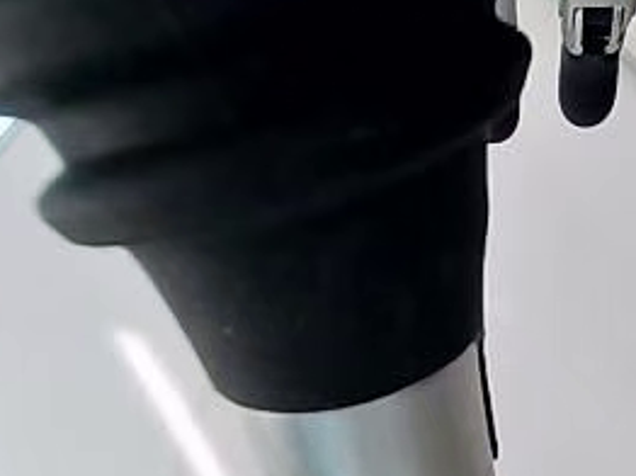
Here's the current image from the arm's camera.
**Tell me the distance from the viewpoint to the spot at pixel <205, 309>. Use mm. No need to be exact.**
63 mm.

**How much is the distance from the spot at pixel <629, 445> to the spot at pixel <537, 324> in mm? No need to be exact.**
110 mm.

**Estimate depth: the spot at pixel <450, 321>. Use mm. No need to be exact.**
63 mm.

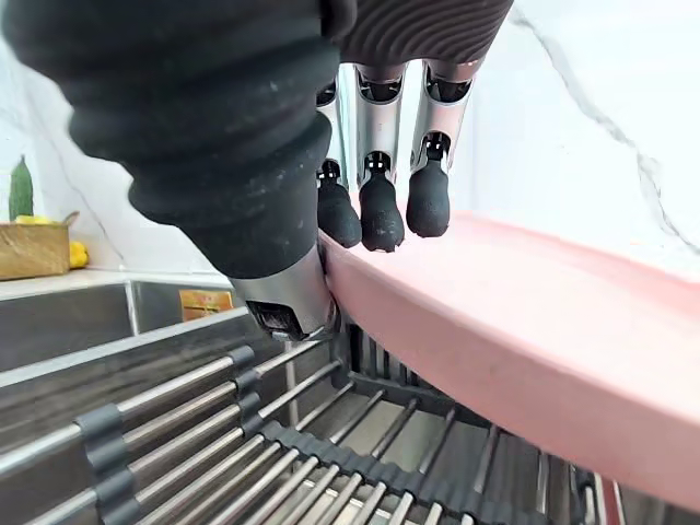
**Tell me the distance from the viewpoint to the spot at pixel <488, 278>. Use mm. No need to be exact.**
172 mm.

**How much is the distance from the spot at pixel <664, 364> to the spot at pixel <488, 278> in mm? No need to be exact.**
74 mm.

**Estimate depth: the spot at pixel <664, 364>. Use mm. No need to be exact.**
125 mm.

